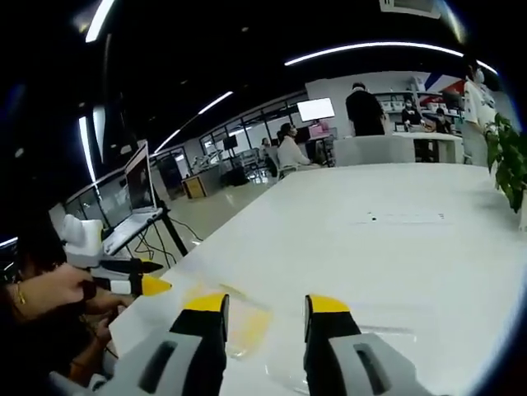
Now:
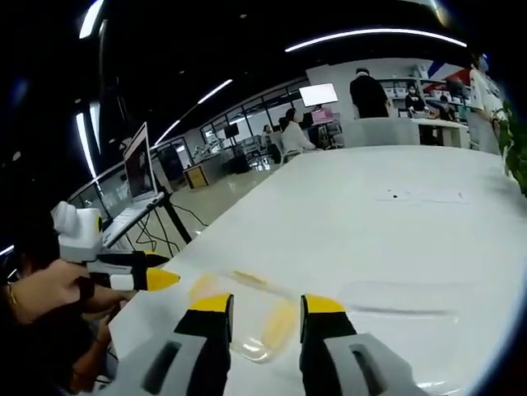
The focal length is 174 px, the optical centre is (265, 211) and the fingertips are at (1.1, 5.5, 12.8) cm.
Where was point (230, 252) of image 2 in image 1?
[222, 267]
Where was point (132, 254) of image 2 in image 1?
[130, 261]
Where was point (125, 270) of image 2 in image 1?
[124, 276]
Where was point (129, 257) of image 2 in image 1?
[127, 264]
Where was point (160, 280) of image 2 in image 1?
[154, 286]
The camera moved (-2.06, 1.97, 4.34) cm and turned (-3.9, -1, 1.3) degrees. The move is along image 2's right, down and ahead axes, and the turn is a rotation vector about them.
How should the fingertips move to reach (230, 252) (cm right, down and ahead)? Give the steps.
In image 1: (222, 267)
Lens distortion: small
With the camera's turn undone = (222, 267) rotated by (3.9, 1, -1.3) degrees = (227, 255)
Shift in x = 227 - 230 = -3 px, too small to triangulate
Depth by eye ≈ 35.8 cm
Right of the camera ≈ -7.2 cm
Down from the camera ≈ 8.7 cm
From the fingertips = (right, down, depth) - fingertips = (-7.2, 8.7, 35.8) - (1.1, 5.5, 12.8) = (-8.3, 3.2, 23.0) cm
Between the fingers? no
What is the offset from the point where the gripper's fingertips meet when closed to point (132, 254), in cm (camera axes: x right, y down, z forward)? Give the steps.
In image 1: (130, 261)
Lens distortion: too large to triangulate
Depth by eye ≈ 21.7 cm
Right of the camera ≈ -21.5 cm
Down from the camera ≈ 7.0 cm
From the fingertips = (right, down, depth) - fingertips = (-21.5, 7.0, 21.7) - (1.1, 5.5, 12.8) = (-22.6, 1.5, 8.9) cm
Between the fingers? no
